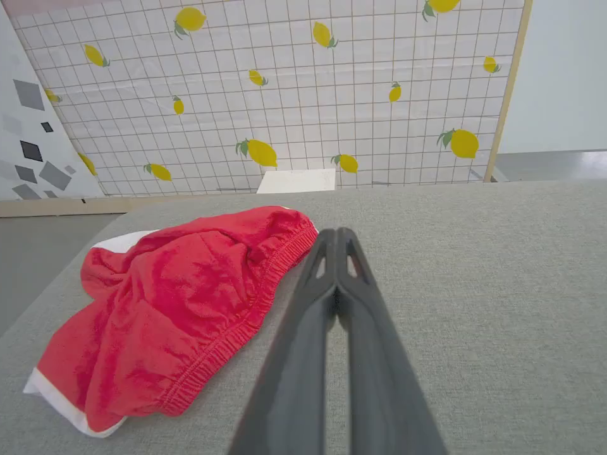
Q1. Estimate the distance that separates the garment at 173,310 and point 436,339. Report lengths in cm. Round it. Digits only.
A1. 20

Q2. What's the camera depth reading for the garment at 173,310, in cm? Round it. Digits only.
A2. 23

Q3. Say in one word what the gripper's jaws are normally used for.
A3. Grasping

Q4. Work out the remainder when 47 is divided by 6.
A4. The remainder is 5.

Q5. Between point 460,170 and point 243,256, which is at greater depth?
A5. point 460,170

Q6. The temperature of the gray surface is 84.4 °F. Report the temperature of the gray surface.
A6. The gray surface is at 84.4 °F.

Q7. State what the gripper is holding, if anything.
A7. The gripper is not holding anything.

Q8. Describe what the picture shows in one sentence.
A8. A crumpled red and white piece of fabric with a gathered edge lies on a gray surface beside a dark gripper, with a lemon-patterned grid wall covering behind.

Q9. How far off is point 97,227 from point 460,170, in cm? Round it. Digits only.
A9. 122

